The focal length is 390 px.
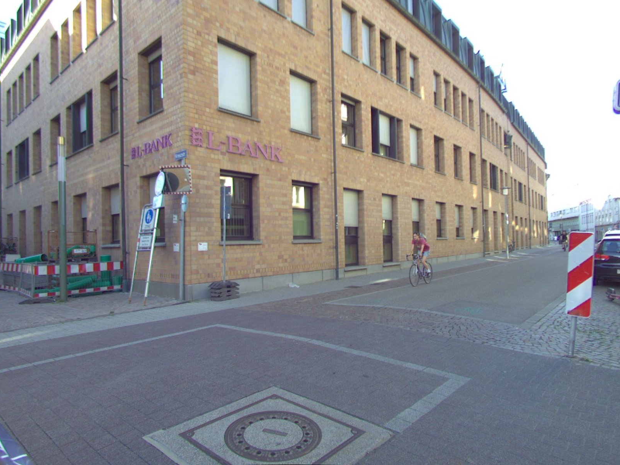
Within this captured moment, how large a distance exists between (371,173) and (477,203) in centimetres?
1426

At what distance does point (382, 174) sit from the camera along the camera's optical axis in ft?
58.3

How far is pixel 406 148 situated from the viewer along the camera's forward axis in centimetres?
1974

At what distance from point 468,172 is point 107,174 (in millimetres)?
22393

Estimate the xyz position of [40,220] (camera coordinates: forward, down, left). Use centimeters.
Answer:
(1969, -61, 1413)

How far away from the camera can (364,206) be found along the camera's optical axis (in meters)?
16.6

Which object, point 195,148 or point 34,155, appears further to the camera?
point 34,155

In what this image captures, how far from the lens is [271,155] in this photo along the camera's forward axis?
12.4 metres

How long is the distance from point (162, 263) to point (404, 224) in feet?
40.4

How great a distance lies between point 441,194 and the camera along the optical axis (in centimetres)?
2282

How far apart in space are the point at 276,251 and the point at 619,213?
268ft

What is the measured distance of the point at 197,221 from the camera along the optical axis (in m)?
10.3

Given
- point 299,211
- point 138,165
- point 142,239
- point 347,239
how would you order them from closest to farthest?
point 142,239 → point 138,165 → point 299,211 → point 347,239

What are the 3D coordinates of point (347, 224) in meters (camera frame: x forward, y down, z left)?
(16.09, -0.31, -1.54)

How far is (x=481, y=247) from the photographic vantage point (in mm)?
28186

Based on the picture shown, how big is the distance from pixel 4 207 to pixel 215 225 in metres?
21.4

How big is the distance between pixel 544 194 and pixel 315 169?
190 feet

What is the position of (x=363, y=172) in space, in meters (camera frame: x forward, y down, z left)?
(16.63, -2.49, -2.30)

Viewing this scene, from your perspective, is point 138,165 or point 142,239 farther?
point 138,165

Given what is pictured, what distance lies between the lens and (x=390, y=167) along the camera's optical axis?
60.1ft

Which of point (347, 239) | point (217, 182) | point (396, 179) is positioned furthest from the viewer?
point (396, 179)

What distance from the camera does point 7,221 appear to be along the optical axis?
23424 millimetres

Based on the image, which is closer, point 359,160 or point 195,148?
point 195,148
